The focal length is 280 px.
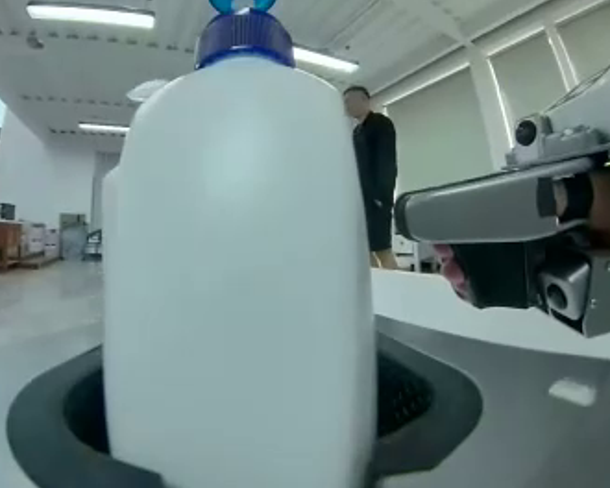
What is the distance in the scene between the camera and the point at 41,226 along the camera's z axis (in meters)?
3.980

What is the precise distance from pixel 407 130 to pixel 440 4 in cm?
199.7

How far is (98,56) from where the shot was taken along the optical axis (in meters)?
2.237

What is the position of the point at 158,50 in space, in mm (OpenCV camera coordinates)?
(-1684, -2224, 2430)

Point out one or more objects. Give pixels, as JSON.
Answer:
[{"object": "bottle", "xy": [239, 333]}]

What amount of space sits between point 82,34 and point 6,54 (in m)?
1.012

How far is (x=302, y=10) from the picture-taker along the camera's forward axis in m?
2.204

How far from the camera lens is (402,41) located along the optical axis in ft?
9.521

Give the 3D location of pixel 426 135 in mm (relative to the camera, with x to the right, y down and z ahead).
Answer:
(1849, -1520, 3861)

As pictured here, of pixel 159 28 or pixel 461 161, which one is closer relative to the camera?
pixel 159 28

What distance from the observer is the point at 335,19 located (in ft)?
7.884

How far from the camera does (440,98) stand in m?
3.538

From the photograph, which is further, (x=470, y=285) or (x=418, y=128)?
(x=418, y=128)

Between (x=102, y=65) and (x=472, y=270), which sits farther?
(x=102, y=65)

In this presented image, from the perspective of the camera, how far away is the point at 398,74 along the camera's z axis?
3544 mm

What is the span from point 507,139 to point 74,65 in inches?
211.55

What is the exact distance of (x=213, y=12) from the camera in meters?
2.016

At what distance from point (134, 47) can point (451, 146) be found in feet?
14.197
